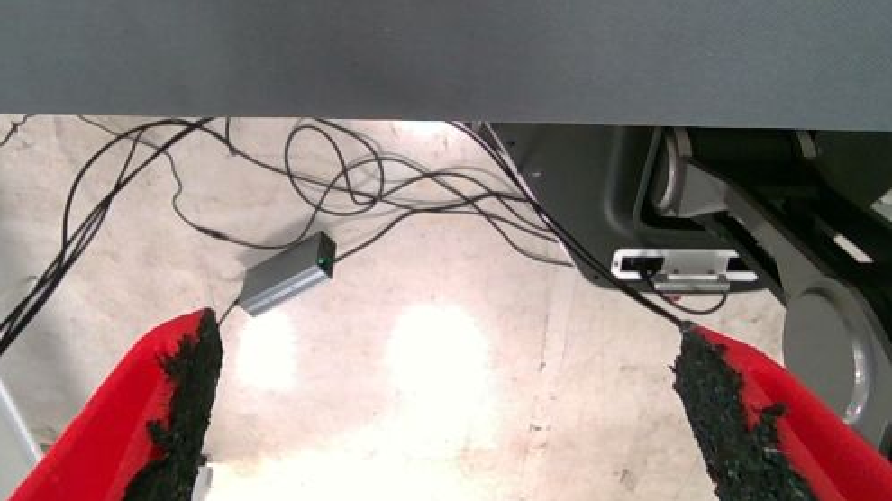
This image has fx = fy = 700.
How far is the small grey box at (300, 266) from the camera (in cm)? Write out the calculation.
True size ≈ 22.4 cm
Endpoints: (237, 300), (336, 248)
Apparent size = √((336 - 237)² + (300 - 248)²) = 112 px
Distance = focal length × true size / apparent size = 700 × 22.4 / 112 = 140.0 cm
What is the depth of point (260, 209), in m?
1.394
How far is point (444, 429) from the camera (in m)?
1.821
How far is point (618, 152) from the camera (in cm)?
90.1
